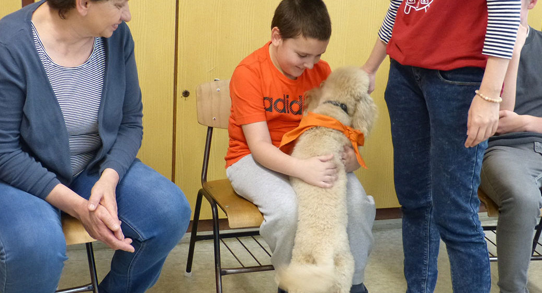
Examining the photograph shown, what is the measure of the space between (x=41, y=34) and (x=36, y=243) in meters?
0.60

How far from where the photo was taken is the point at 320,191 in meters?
1.77

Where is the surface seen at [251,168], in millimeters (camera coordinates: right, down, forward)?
(-66, 76, 1957)

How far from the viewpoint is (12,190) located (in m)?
1.57

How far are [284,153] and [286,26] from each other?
428mm

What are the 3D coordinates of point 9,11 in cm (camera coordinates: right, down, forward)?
(-102, -53, 224)

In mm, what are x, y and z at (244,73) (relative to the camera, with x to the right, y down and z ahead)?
(-92, -256, 1990)

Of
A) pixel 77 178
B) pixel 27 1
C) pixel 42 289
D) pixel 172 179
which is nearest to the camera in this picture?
pixel 42 289

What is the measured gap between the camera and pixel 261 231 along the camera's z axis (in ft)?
6.02

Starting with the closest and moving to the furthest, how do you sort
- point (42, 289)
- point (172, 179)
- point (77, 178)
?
point (42, 289) → point (77, 178) → point (172, 179)

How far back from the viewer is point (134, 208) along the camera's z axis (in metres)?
1.72

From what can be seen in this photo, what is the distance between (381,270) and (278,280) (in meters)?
0.96

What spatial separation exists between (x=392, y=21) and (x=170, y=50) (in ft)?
3.44

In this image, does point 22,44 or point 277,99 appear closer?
point 22,44

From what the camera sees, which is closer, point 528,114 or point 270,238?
point 270,238

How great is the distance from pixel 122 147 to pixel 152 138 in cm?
74

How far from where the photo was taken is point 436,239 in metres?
1.94

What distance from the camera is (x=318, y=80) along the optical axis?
2111 millimetres

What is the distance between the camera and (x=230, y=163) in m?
2.08

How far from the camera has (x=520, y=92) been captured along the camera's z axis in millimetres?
2372

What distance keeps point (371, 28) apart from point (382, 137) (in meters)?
0.56

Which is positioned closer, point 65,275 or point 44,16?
point 44,16

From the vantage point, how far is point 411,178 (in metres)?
1.88
